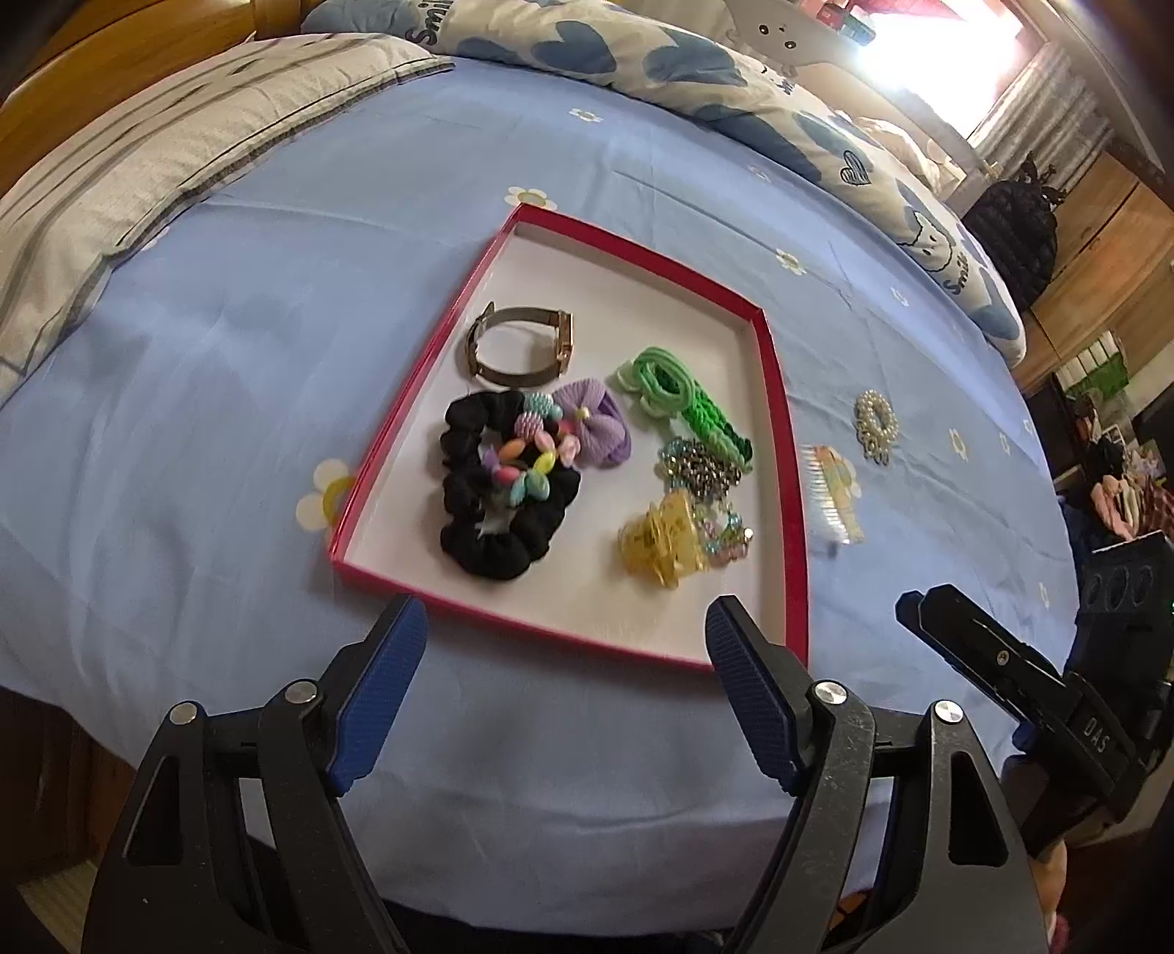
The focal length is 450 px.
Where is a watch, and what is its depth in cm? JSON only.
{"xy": [540, 316], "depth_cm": 25.3}
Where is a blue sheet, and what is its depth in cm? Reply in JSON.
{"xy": [544, 787], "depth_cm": 15.0}
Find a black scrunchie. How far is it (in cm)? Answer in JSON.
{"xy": [507, 555], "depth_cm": 17.4}
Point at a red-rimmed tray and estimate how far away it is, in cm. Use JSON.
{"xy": [629, 296], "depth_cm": 31.3}
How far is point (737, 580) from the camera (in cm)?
22.6
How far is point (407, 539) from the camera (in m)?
0.180
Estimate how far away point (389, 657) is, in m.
0.090
